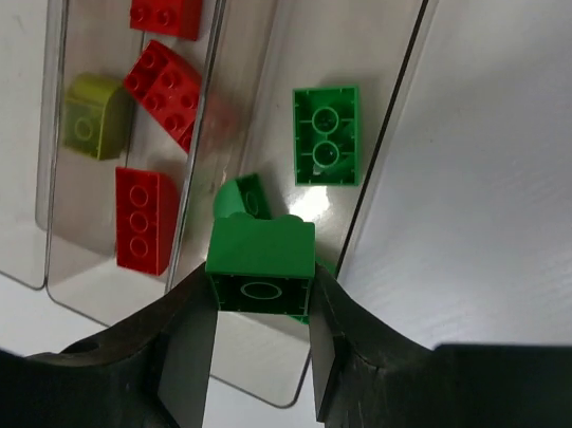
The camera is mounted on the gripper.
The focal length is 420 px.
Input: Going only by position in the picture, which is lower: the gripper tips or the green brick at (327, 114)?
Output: The gripper tips are lower in the picture.
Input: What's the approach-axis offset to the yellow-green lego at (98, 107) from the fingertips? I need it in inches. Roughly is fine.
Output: It's 5 in.
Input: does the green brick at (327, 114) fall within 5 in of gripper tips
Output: Yes.
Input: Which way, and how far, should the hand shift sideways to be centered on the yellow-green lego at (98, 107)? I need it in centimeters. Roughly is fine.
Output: 10 cm left, roughly.
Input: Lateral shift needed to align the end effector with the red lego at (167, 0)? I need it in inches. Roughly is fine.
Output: Approximately 2 in left.
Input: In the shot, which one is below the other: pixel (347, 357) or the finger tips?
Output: In the shot, pixel (347, 357) is below the finger tips.
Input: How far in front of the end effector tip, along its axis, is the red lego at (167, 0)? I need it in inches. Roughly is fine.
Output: Roughly 6 in ahead of the tips.
